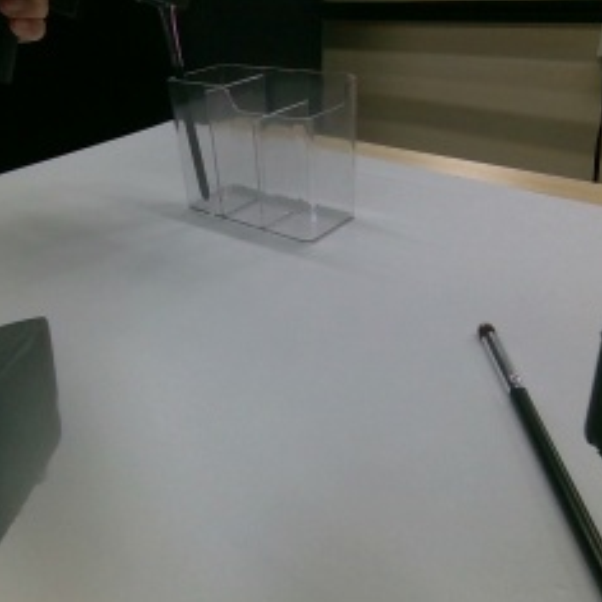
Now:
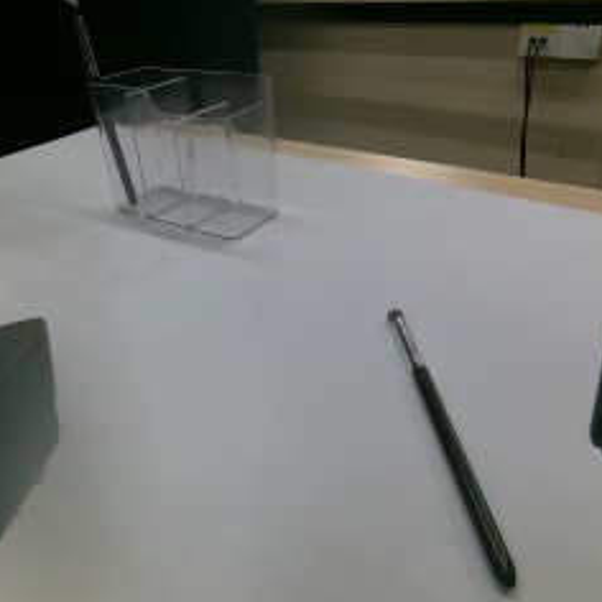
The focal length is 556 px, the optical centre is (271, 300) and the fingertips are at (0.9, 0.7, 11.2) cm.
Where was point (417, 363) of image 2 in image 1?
[514, 384]
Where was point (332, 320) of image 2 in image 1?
[417, 331]
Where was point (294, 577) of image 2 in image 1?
out of view
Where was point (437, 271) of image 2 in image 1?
[527, 284]
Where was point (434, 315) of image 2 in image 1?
[524, 328]
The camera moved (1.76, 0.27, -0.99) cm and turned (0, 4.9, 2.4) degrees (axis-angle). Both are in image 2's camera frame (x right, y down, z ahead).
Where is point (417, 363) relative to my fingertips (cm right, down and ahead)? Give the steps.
Same point in image 1: (514, 384)
Lens distortion: small
Without the rotation = (514, 384) rotated by (0, -4.9, -2.4) degrees = (462, 372)
Shift in x = 462 - 417 = 45 px
Pixels from centre = 462 - 271 = 191 px
Depth = (focal length · move right - pixels from centre · move ahead) / shift = (556 · 1.76 - 191 · (-0.99)) / 45 = (978.56 - (-189.09)) / 45 = 1167.65 / 45 = 25.9 cm
Right of the camera = (x - centre x) · depth / focal length = (417 - 271) · 25.9 / 556 = 6.8 cm
Down from the camera = (y - centre y) · depth / focal length = (363 - 300) · 25.9 / 556 = 2.9 cm
Offset = (right, down, depth) - fingertips = (6.8, 2.9, 25.9) - (0.9, 0.7, 11.2) = (5.9, 2.2, 14.7) cm
Would the fingertips close on that exact spot? no
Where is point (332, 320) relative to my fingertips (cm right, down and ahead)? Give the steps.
Same point in image 1: (417, 331)
Lens distortion: small
Without the rotation = (417, 331) rotated by (0, -4.9, -2.4) degrees = (368, 325)
Shift in x = 368 - 332 = 36 px
Pixels from centre = 368 - 271 = 97 px
Depth = (focal length · move right - pixels from centre · move ahead) / shift = (556 · 1.76 - 97 · (-0.99)) / 36 = (978.56 - (-96.03)) / 36 = 1074.59 / 36 = 29.8 cm
Right of the camera = (x - centre x) · depth / focal length = (332 - 271) · 29.8 / 556 = 3.3 cm
Down from the camera = (y - centre y) · depth / focal length = (320 - 300) · 29.8 / 556 = 1.1 cm
Offset = (right, down, depth) - fingertips = (3.3, 1.1, 29.8) - (0.9, 0.7, 11.2) = (2.4, 0.4, 18.6) cm
Would the fingertips close on that exact spot? no
